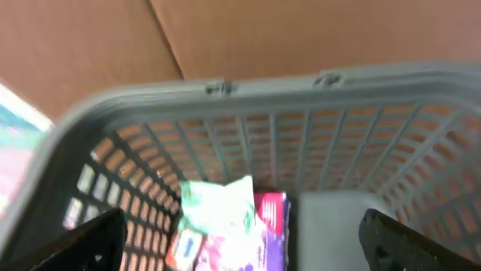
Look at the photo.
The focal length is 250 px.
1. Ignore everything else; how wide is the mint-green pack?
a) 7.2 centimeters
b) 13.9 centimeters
a
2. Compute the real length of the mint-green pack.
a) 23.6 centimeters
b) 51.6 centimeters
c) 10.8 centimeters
c
